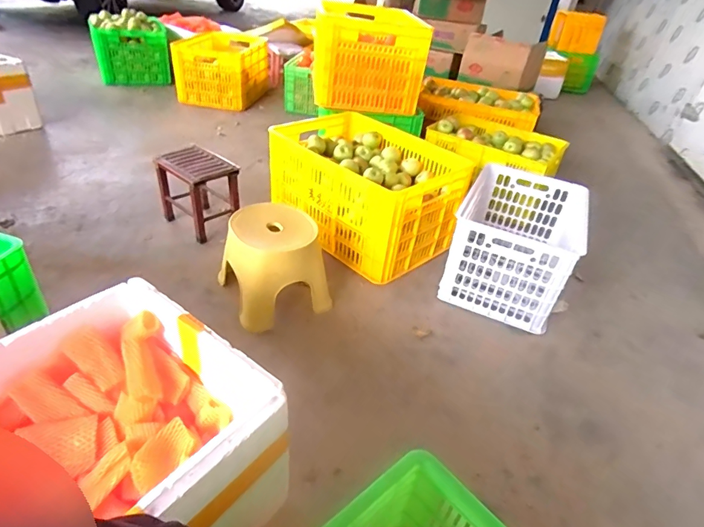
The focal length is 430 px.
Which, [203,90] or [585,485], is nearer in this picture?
[585,485]

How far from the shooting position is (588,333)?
1.25 m

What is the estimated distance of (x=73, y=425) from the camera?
0.67 m

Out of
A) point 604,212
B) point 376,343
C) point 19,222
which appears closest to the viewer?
point 376,343

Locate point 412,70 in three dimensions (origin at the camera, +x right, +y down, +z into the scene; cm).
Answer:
(23.9, -75.9, 169.3)

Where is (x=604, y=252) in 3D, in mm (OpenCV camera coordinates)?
(906, -40, 1543)

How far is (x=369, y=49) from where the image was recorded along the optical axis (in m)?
1.66

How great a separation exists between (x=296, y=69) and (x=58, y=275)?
1.96 meters

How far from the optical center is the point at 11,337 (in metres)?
0.67

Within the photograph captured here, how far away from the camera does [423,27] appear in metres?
1.66

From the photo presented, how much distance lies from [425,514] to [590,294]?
1048 millimetres

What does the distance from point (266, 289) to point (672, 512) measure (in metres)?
0.99

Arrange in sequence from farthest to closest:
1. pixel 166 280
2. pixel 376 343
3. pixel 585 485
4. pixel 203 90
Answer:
pixel 203 90, pixel 166 280, pixel 376 343, pixel 585 485

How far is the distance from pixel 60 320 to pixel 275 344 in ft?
1.72

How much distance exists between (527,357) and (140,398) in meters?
0.93

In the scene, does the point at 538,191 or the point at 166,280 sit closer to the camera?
the point at 166,280

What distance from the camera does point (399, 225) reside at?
1.25m

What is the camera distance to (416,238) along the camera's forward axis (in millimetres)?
1369

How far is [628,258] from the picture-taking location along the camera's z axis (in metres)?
1.54

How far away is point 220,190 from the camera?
173.6 centimetres

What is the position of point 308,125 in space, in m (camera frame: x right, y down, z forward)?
(-0.164, -0.518, 1.617)

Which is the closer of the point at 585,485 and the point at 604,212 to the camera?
the point at 585,485

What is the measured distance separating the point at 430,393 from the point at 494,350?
25.5cm
